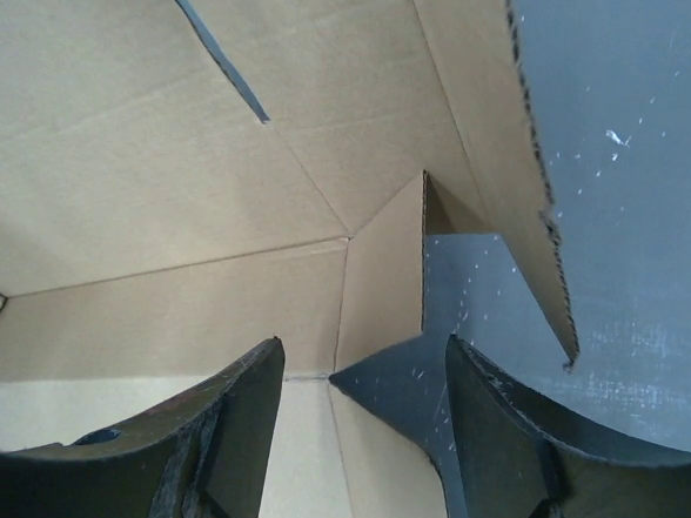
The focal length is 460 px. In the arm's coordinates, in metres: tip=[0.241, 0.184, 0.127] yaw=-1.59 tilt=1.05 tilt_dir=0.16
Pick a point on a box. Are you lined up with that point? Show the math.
Box: at (181, 226)
Going straight down, the gripper lands at: (426, 352)
Offset right in the image ≈ -0.096 m
Offset up in the image ≈ 0.055 m
Image right, in the arm's axes = (cos(yaw), sin(yaw)) = (cos(-1.59), sin(-1.59)) = (-0.019, -1.000)
Image up, in the arm's axes = (-sin(yaw), cos(yaw)) = (1.000, -0.019)
Move = offset right * image right + offset up * image up = -0.096 * (-0.019, -1.000) + 0.055 * (1.000, -0.019) = (0.057, 0.095) m
New position = tip + move = (0.241, 0.184) + (0.057, 0.095) = (0.298, 0.279) m
Distance to move = sqrt(0.057^2 + 0.095^2) = 0.111 m
Lined up (within 0.02 m)? 0.111 >= 0.02, so no
